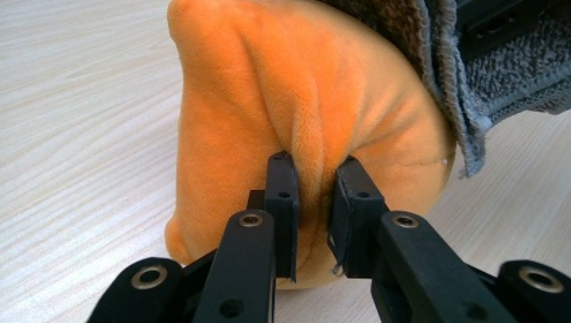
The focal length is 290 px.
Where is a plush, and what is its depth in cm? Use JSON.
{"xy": [302, 86], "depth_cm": 9.4}
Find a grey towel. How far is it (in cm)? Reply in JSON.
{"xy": [512, 81], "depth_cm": 11.9}
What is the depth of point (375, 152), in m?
0.103
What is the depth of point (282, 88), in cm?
9.2
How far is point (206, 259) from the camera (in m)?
0.070
